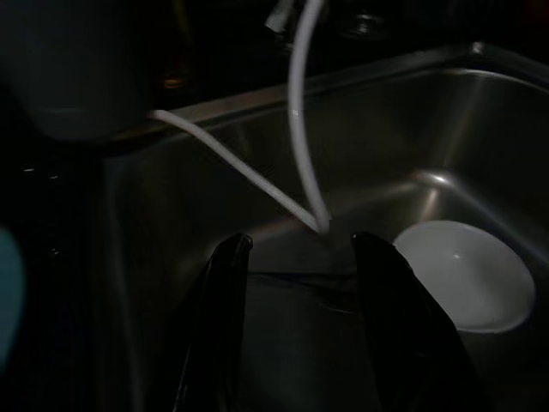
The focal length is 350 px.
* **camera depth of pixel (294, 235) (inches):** 19.8
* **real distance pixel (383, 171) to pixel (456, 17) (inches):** 9.0
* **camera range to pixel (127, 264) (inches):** 10.2
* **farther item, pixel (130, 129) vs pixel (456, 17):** pixel (456, 17)
